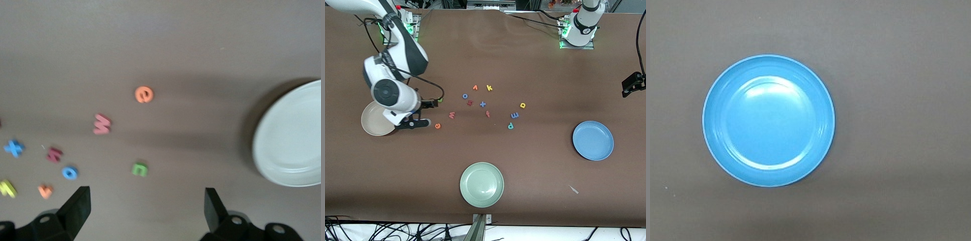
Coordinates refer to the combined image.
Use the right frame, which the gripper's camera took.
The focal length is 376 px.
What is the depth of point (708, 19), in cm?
57.6
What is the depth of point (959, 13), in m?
0.566
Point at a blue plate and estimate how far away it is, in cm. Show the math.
Position in the image: (768, 121)
Endpoints: (702, 121), (835, 121)
Size in the image = 835 − 702 = 133 px
Actual size ≈ 19.8 cm
Distance = focal length × actual size / size in the image = 376 × 19.8 / 133 = 56.0 cm
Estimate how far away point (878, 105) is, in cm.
57.8
